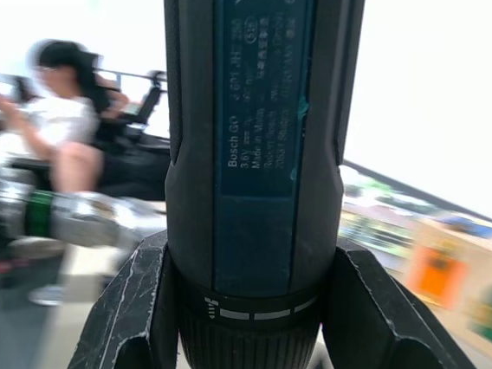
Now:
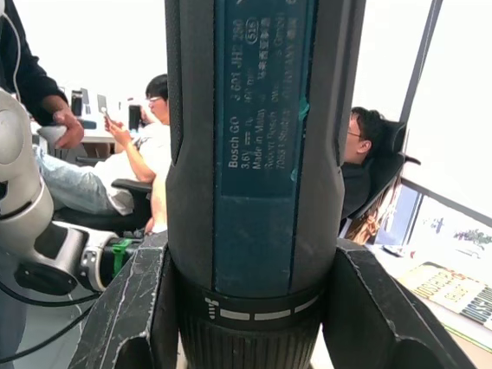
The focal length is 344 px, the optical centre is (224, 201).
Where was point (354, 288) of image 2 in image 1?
on the gripper
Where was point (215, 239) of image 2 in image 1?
on the gripper
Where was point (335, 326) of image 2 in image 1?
on the gripper
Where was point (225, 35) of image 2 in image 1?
on the gripper
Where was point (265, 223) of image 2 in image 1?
moved
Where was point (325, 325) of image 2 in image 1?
on the gripper
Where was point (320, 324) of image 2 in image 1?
on the gripper
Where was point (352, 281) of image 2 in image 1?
on the gripper
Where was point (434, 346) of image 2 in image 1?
on the gripper
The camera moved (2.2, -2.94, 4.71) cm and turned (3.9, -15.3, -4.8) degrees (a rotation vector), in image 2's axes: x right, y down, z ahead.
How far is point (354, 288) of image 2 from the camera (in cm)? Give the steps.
Match in image 1: it moves with the camera, so can't triangulate
Estimated depth ≈ 7.0 cm
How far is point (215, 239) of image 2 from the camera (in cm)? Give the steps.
Match in image 1: it moves with the camera, so can't triangulate
Estimated depth ≈ 6.7 cm
